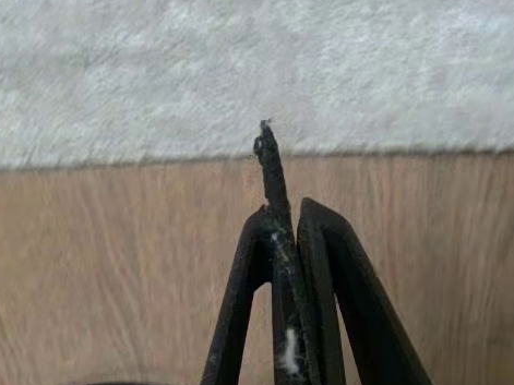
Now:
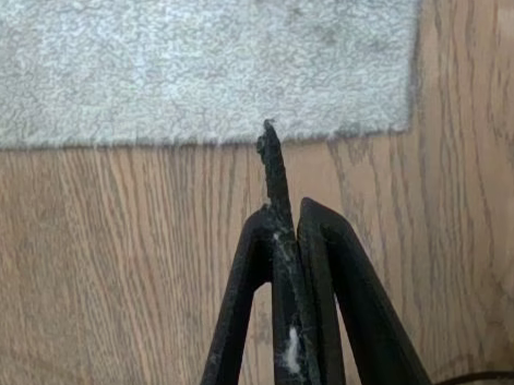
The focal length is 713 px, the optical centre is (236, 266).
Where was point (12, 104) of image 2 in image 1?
[284, 111]
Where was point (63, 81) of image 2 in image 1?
[341, 87]
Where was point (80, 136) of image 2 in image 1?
[351, 143]
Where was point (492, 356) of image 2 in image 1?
out of view
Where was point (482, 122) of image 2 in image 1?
out of view
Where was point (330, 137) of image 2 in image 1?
out of view
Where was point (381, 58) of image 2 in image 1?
out of view
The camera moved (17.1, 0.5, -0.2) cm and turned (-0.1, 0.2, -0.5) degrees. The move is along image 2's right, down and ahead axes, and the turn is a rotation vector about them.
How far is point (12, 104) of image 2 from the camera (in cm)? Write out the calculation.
Same point in image 1: (284, 111)
Lens distortion: small
Without the rotation = (284, 111) rotated by (0.1, -0.2, 0.5) degrees = (283, 110)
Parallax in x = 283 - 12 = 271 px
Pixels from centre = 283 - 236 = 47 px
Depth = (focal length · move right - pixels from centre · move ahead) / parallax = (713 · 17.1 - 47 · (-0.2)) / 271 = (12192.3 - (-9.4)) / 271 = 12201.7 / 271 = 45.0 cm
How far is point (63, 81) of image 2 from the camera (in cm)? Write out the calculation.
Same point in image 1: (341, 87)
Lens distortion: small
Without the rotation = (341, 87) rotated by (0.1, -0.2, 0.5) degrees = (340, 87)
Parallax in x = 340 - 63 = 277 px
Pixels from centre = 340 - 236 = 104 px
Depth = (focal length · move right - pixels from centre · move ahead) / parallax = (713 · 17.1 - 104 · (-0.2)) / 277 = (12192.3 - (-20.8)) / 277 = 12213.1 / 277 = 44.1 cm
